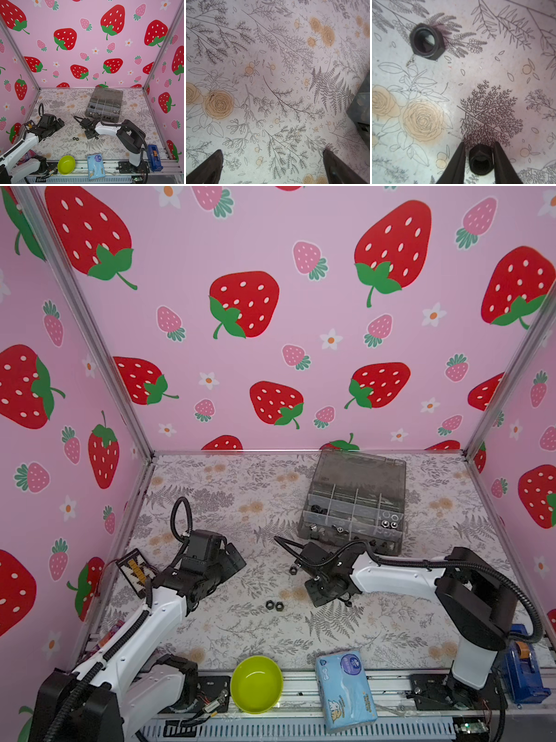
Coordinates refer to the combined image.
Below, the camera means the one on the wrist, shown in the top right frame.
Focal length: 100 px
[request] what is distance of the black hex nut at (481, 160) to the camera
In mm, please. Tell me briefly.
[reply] In this image, the depth of the black hex nut at (481, 160) is roughly 92 millimetres.
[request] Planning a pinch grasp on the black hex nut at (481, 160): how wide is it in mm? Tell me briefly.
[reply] The estimated width of the black hex nut at (481, 160) is 20 millimetres.
